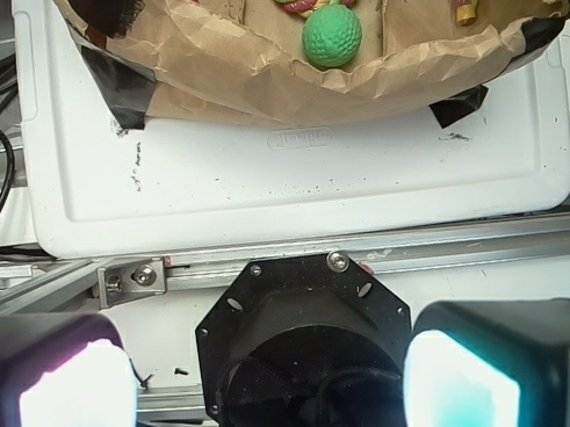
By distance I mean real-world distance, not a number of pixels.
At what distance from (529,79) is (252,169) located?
0.220 m

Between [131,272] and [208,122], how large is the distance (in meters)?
0.124

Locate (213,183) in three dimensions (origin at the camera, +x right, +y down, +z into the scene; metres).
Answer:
(-0.053, -0.022, 0.282)

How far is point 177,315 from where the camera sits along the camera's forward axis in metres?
0.292

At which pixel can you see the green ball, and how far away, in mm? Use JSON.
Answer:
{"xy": [334, 37], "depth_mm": 250}

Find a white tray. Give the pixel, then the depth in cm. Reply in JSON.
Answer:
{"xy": [310, 174], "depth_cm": 28.2}

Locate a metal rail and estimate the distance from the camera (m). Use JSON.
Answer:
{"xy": [390, 257], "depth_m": 0.289}

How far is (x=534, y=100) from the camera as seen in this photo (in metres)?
0.287

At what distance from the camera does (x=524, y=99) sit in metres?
0.287

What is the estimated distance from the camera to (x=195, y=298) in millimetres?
292

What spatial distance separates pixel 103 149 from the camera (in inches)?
10.98

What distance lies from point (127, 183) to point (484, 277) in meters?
0.279

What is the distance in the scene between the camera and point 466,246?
292mm

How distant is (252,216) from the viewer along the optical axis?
0.928ft

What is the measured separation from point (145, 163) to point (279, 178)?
0.101 m

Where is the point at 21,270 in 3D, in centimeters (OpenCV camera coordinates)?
(-21.5, 4.8, 29.2)

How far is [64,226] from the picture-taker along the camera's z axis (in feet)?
0.911
